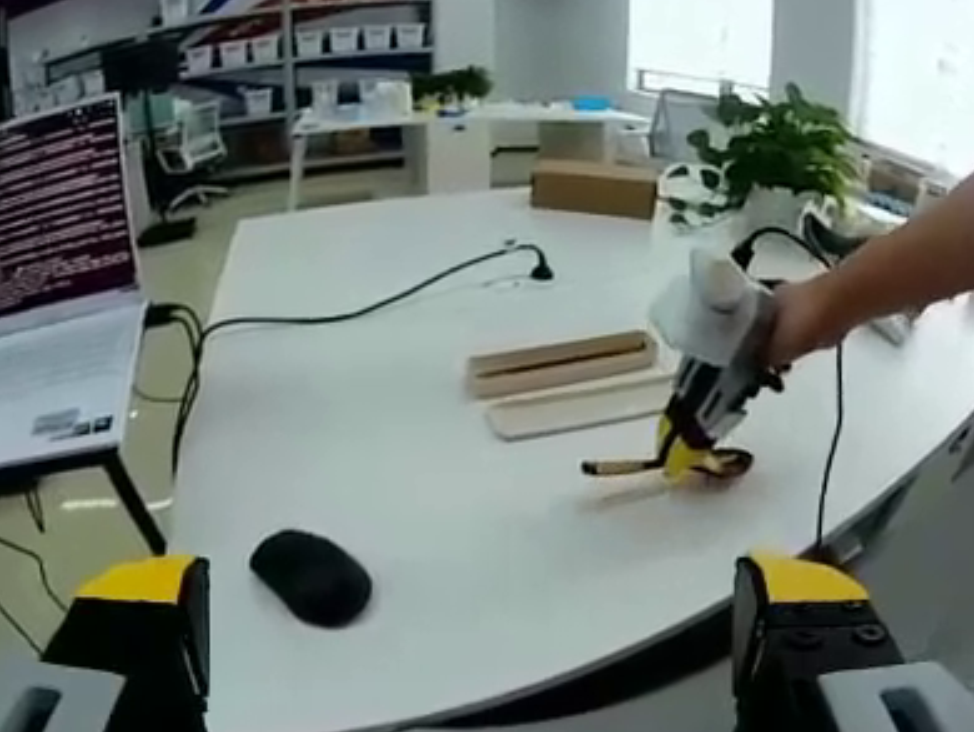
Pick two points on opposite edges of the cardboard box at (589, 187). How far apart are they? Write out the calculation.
True span ≈ 29.0 cm
Endpoints: (532, 181), (656, 194)
Apparent span = √((656 − 532)² + (194 − 181)²) = 125 px
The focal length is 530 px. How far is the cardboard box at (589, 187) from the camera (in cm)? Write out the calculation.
Depth = focal length × true span / apparent span = 530 × 29.0 / 125 = 123.0 cm
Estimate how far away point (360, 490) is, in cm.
45.5
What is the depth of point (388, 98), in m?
2.89
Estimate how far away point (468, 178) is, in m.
3.03
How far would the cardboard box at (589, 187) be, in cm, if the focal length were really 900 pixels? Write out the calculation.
Depth = focal length × true span / apparent span = 900 × 29.0 / 125 = 208.8 cm
